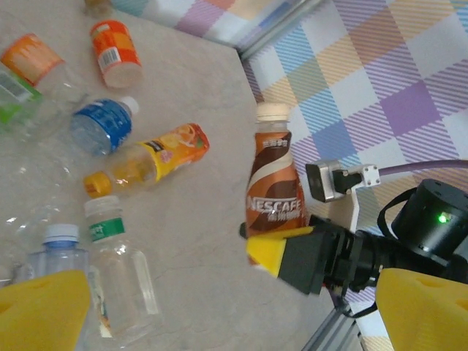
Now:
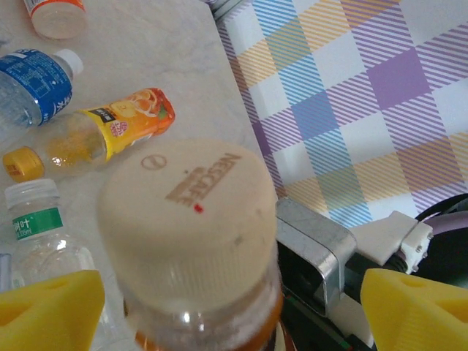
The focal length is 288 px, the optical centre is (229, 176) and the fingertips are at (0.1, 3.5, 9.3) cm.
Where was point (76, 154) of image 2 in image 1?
[134, 177]
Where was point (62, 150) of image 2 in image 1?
[124, 173]
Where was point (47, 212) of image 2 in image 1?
[114, 221]
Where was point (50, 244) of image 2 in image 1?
[115, 246]
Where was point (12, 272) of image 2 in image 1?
[89, 266]
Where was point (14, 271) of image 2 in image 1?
[91, 265]
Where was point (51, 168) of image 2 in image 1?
[116, 187]
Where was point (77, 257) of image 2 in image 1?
[132, 258]
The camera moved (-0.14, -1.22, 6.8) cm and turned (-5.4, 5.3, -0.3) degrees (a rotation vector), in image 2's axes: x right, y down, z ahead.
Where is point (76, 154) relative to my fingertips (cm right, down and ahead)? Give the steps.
In image 1: (134, 177)
Lens distortion: small
With the camera's turn undone = (134, 177) rotated by (5.4, -5.3, 0.3) degrees = (103, 149)
Shift in x = 103 - 76 = 27 px
Pixels from centre = 103 - 229 = -126 px
Depth = (focal length × move right - pixels from centre × move ahead) / shift = (288 × (-0.14) - (-126) × 6.8) / 27 = (-40.32 - (-856.8)) / 27 = 816.48 / 27 = 30.2 cm
Right of the camera ≈ -16.2 cm
Down from the camera ≈ -2.3 cm
From the fingertips = (right, down, depth) - fingertips = (-16.2, -2.3, 30.2) - (0.1, 3.5, 9.3) = (-16.3, -5.8, 20.9) cm
Would the fingertips close on that exact spot? no
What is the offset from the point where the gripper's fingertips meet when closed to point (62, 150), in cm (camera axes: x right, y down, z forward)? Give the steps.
In image 1: (124, 173)
Lens distortion: small
With the camera's turn undone = (124, 173) rotated by (5.4, -5.3, 0.3) degrees = (92, 144)
Shift in x = 92 - 62 = 30 px
Pixels from centre = 92 - 229 = -137 px
Depth = (focal length × move right - pixels from centre × move ahead) / shift = (288 × (-0.14) - (-137) × 6.8) / 30 = (-40.32 - (-931.6)) / 30 = 891.28 / 30 = 29.7 cm
Right of the camera ≈ -17.4 cm
Down from the camera ≈ -2.7 cm
From the fingertips = (right, down, depth) - fingertips = (-17.4, -2.7, 29.7) - (0.1, 3.5, 9.3) = (-17.5, -6.2, 20.4) cm
Would the fingertips close on that exact spot? no
